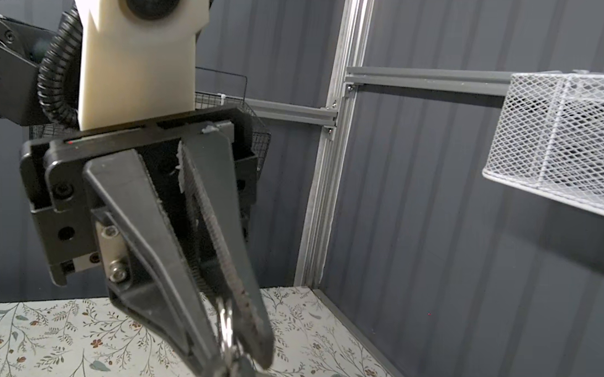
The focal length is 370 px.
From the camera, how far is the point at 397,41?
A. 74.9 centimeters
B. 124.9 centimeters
A. 74.9 centimeters
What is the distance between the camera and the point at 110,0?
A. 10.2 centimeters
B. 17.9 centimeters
A. 10.2 centimeters
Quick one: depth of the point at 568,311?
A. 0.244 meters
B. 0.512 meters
B. 0.512 meters
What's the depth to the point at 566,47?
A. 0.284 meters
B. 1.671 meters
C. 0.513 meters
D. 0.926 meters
C. 0.513 meters
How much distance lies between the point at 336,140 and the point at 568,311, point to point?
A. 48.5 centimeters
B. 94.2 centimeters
A. 48.5 centimeters
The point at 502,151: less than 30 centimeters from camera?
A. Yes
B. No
B. No
